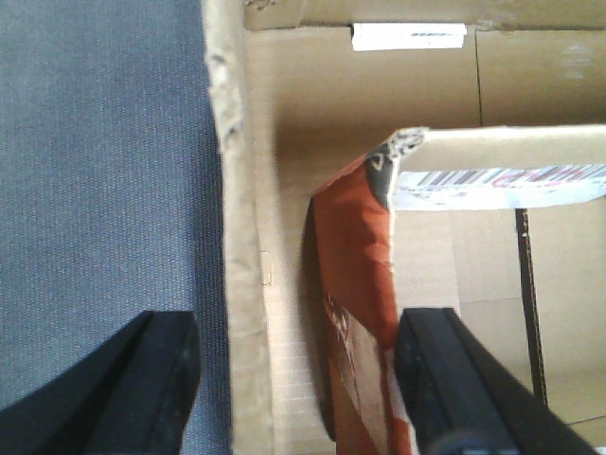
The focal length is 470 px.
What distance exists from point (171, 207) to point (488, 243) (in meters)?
0.183

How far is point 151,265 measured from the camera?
26.3 cm

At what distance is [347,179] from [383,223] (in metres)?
0.029

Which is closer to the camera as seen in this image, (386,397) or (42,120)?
(386,397)

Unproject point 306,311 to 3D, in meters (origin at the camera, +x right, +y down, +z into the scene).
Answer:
(0.008, 0.058, 0.258)

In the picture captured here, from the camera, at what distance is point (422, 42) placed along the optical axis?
0.921 feet

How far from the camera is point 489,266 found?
0.273 metres

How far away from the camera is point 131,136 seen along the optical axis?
268 millimetres

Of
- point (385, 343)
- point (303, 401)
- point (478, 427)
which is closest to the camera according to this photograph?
point (478, 427)

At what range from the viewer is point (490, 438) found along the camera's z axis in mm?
67

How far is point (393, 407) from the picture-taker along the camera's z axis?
0.346ft

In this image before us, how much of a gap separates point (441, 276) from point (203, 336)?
138 millimetres

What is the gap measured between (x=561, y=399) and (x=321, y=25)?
0.842 ft

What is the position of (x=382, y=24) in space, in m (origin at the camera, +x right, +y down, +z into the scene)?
(0.053, -0.107, 0.276)

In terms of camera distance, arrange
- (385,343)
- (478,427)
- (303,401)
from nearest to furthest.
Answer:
(478,427) < (385,343) < (303,401)

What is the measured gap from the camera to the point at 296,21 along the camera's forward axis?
0.872 ft

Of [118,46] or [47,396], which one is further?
[118,46]

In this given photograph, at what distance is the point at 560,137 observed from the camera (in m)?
0.117

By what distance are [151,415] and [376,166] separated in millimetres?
67

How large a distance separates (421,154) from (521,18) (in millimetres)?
222

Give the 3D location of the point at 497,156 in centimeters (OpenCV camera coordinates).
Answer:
(5.2, -1.3, 11.9)

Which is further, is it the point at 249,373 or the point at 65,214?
the point at 65,214

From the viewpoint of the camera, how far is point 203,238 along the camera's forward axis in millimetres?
264
